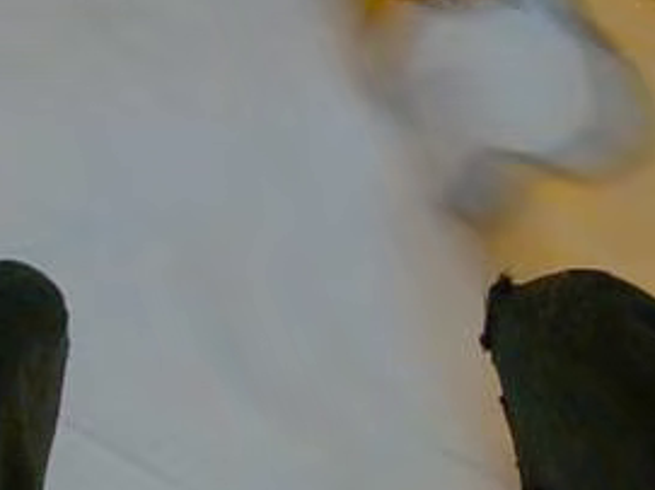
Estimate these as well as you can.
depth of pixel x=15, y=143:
366 millimetres.
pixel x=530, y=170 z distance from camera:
325 millimetres.
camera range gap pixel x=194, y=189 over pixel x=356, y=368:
51 millimetres.
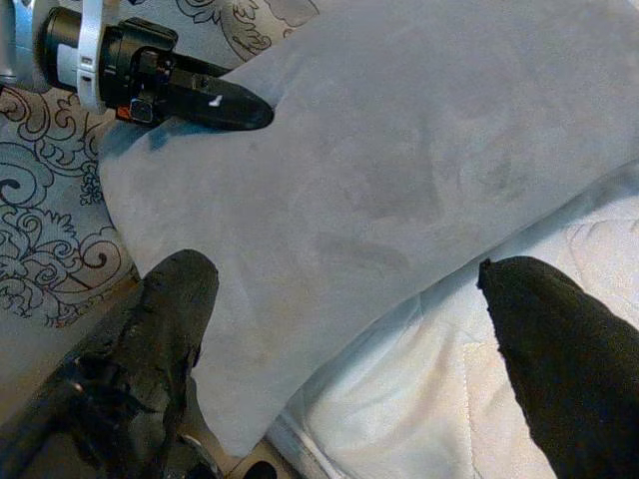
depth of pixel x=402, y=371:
278 millimetres.
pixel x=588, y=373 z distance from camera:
64 millimetres.
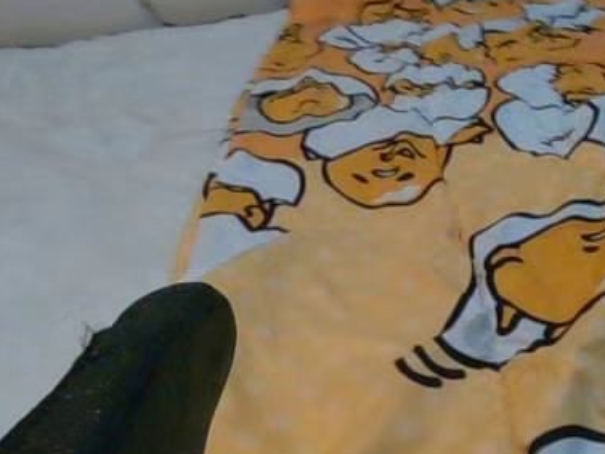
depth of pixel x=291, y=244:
486 millimetres.
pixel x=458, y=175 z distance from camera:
561 millimetres.
